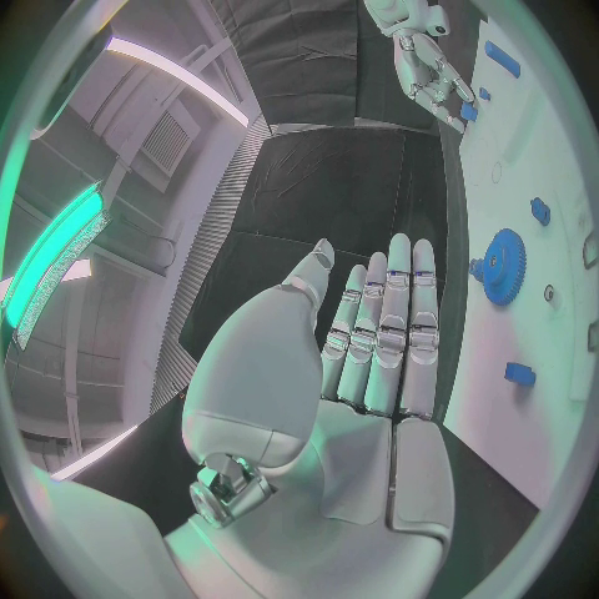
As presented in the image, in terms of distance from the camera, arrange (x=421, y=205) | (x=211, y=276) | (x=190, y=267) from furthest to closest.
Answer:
1. (x=190, y=267)
2. (x=211, y=276)
3. (x=421, y=205)

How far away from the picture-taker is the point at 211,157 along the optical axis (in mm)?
1619

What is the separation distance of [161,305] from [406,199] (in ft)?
7.439

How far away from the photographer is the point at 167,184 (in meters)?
1.553

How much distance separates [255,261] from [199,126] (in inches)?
78.28

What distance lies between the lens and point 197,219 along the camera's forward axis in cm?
159.1

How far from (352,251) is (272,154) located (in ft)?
3.019

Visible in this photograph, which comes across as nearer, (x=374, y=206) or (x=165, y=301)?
(x=374, y=206)

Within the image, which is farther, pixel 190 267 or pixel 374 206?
pixel 190 267

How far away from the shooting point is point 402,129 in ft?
2.495

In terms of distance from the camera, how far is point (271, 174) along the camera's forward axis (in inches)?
42.14

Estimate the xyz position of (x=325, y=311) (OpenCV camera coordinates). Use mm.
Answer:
(103, 40, 748)

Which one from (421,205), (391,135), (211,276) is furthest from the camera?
(211,276)

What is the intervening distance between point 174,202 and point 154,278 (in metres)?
0.763

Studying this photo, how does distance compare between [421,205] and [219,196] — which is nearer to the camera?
[421,205]

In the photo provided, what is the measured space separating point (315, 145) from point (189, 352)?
145.0 centimetres

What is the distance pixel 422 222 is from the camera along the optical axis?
634 millimetres

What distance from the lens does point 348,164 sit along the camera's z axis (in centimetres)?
84.8

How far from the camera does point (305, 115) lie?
98.3 centimetres

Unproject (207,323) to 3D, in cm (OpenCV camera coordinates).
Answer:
(-62.2, 12.5, 102.0)

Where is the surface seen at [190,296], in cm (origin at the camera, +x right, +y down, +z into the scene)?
(-101.6, -2.8, 135.4)

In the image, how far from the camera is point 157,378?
134.3cm

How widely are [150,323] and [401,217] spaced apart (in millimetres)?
2363
